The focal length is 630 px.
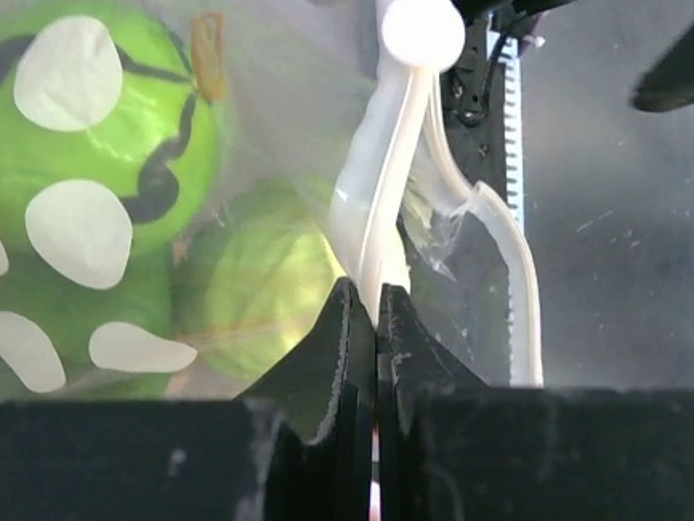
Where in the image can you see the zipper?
[388,191]

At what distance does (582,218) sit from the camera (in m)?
0.577

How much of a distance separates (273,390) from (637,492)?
2.33 inches

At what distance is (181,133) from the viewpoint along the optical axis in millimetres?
221

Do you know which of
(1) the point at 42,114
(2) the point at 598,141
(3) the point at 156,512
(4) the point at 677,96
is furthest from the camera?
(2) the point at 598,141

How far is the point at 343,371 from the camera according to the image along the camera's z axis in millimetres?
92

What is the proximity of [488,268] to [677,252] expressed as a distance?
0.292 metres

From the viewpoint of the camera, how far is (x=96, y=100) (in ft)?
0.694

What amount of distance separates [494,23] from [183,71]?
375 mm

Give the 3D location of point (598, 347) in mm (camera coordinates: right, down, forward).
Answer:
(239, 82, 589)

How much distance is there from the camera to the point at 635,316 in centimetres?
62.2

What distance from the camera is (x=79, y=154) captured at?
0.212m

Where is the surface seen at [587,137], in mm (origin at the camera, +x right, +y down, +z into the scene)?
(230, -118, 583)

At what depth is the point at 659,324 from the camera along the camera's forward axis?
64.4 cm

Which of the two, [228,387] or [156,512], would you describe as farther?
[228,387]

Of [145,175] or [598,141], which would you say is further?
[598,141]

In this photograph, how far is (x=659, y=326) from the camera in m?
0.644

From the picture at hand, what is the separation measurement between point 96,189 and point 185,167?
3.0cm
